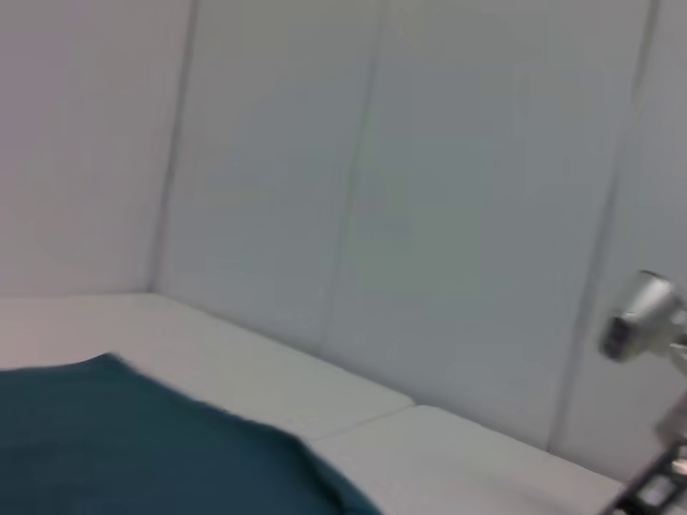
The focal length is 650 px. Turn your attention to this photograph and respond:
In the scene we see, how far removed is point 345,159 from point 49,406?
1.915 ft

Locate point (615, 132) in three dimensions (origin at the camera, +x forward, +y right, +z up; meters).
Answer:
(0.826, 0.350, 0.162)

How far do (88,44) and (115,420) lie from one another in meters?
0.656

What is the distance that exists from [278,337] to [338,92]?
41.9 cm

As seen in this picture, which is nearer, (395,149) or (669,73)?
(669,73)

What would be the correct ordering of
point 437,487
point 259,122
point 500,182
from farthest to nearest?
1. point 259,122
2. point 500,182
3. point 437,487

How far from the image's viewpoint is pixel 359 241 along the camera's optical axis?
1031 mm

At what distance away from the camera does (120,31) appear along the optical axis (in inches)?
42.59

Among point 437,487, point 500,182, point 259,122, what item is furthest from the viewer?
point 259,122

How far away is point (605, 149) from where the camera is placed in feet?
2.728

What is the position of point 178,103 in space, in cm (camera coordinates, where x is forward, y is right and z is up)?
(122.0, -29.2, 29.4)

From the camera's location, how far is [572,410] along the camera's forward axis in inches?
33.42

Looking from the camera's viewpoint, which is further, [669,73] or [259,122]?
[259,122]

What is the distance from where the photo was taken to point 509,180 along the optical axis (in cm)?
90.0

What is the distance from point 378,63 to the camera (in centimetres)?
101.5

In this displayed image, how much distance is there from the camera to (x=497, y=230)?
0.907 meters

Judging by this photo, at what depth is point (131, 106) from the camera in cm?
113.1

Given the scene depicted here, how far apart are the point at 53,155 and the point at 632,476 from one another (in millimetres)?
940

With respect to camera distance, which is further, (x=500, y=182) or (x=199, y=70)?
(x=199, y=70)

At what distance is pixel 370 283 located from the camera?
1.018 meters

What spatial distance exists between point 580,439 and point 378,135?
51.8 centimetres

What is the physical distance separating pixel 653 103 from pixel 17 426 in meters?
0.780

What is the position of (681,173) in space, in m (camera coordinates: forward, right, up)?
(0.785, 0.410, 0.105)
